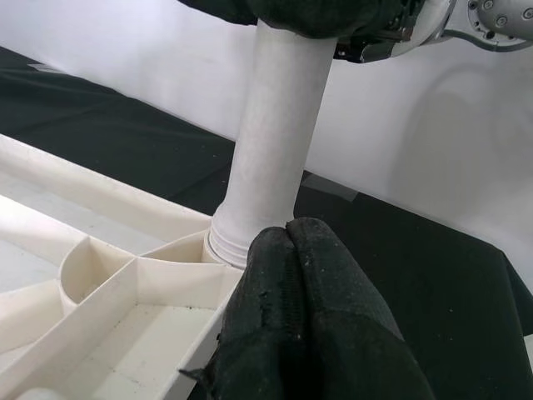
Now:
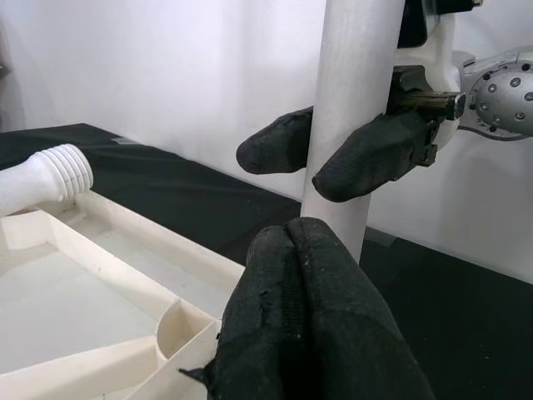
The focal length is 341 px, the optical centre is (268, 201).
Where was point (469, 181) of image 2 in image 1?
[405, 122]
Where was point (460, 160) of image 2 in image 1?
[398, 100]
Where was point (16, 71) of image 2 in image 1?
out of view
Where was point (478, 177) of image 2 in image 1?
[413, 118]
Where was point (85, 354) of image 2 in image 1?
out of view
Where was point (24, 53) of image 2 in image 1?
out of view
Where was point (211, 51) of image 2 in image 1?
out of view
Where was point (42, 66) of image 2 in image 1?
out of view
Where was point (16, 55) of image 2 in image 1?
out of view
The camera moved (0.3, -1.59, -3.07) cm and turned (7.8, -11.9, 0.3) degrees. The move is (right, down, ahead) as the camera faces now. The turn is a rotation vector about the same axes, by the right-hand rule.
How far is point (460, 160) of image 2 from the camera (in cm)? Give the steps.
Same point in image 1: (398, 100)
Lens distortion: small
Without the rotation = (398, 100) rotated by (-7.8, 11.9, -0.3) degrees = (481, 140)
Parallax in x = 481 - 460 = 21 px
Pixels from centre = 481 - 268 = 213 px
Depth = (focal length * move right - pixels from centre * move ahead) / parallax = (341 * 0.3 - 213 * (-3.07)) / 21 = (102.3 - (-653.91)) / 21 = 756.21 / 21 = 36.0 cm
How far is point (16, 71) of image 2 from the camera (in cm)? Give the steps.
Same point in image 1: out of view, so can't triangulate
Estimated depth ~ 91.4 cm
